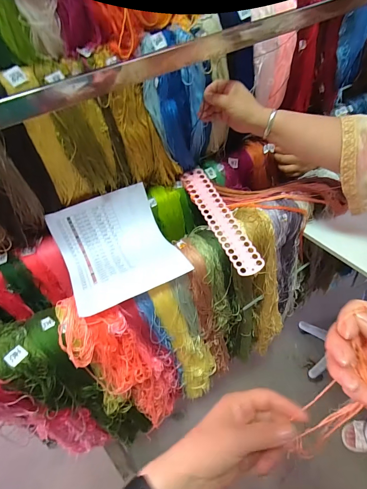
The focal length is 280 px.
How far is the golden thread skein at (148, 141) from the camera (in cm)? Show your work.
Endpoints: (119, 89), (165, 185)
True size ≈ 22.2 cm
Size in the image = √((165 − 119)² + (185 − 89)²) = 106 px
Distance = focal length × true size ÷ size in the image = 280 × 22.2 ÷ 106 = 58.6 cm
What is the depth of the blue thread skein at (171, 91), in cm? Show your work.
Endpoints: (176, 29), (183, 171)
True size ≈ 28.7 cm
Size in the image = √((183 − 176)² + (171 − 29)²) = 142 px
Distance = focal length × true size ÷ size in the image = 280 × 28.7 ÷ 142 = 56.6 cm
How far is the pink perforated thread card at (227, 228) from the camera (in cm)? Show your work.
Endpoints: (188, 172), (255, 274)
True size ≈ 27.1 cm
Size in the image = √((255 − 188)² + (274 − 172)²) = 122 px
Distance = focal length × true size ÷ size in the image = 280 × 27.1 ÷ 122 = 62.2 cm
